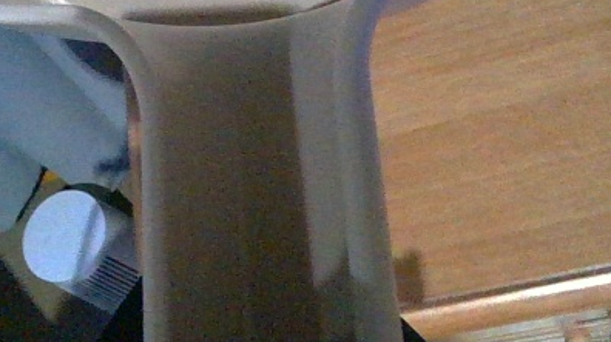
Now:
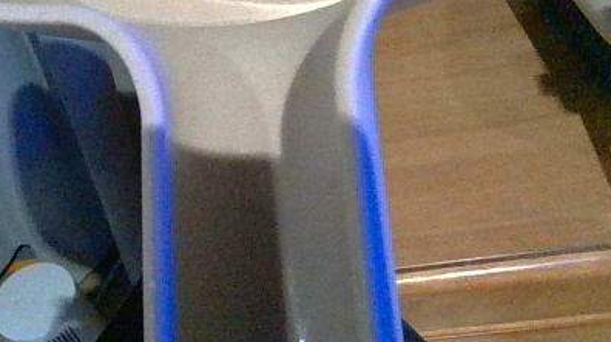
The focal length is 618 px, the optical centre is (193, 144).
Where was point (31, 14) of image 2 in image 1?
moved
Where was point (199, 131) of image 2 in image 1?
moved
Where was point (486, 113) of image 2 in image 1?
[605, 5]
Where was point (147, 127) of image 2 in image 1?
moved
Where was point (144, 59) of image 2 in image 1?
moved
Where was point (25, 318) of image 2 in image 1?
[60, 258]
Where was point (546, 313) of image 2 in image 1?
out of view
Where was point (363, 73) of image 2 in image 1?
moved
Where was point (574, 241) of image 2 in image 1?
out of view
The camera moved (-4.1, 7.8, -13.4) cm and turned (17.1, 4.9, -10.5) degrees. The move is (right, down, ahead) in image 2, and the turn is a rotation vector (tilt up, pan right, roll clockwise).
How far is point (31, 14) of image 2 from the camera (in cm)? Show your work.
In image 1: it moved, so can't triangulate
Estimated depth: about 8.8 cm
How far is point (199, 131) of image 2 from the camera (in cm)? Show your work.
In image 1: it moved, so can't triangulate
Estimated depth: about 8.9 cm
